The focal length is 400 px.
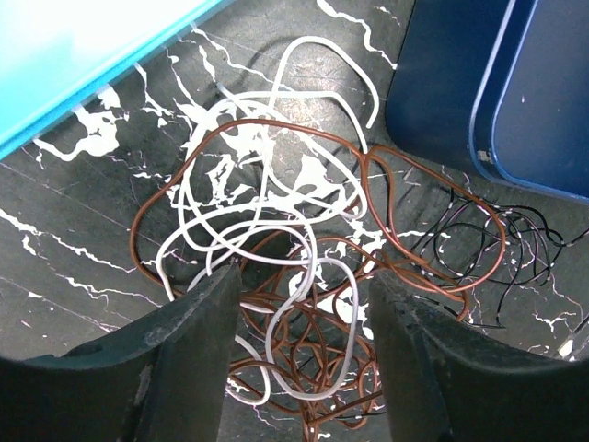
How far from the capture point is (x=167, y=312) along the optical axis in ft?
0.318

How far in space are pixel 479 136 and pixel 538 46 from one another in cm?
9.9

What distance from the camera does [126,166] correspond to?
14.7cm

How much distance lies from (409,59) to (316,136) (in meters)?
0.049

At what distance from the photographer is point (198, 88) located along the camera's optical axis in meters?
0.146

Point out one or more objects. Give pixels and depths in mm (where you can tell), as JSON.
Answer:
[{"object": "dark blue tray", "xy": [586, 91], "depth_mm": 204}, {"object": "light blue tray", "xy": [16, 74], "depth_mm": 126}, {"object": "cables", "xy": [294, 231]}]

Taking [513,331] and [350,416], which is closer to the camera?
[350,416]

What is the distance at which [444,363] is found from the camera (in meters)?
0.061

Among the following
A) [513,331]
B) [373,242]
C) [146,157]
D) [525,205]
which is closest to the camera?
[146,157]

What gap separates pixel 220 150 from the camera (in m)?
0.156

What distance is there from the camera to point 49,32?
12.5 cm

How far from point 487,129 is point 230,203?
99mm

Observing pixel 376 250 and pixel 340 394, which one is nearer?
pixel 376 250

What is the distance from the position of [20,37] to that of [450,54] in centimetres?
13.9

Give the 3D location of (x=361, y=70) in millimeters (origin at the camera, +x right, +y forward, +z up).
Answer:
(28, 163, 62)

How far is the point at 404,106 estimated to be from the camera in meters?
0.160

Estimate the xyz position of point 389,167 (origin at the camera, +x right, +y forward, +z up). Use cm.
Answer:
(4.4, 18.3, 2.5)

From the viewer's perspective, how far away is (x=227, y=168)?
159 mm
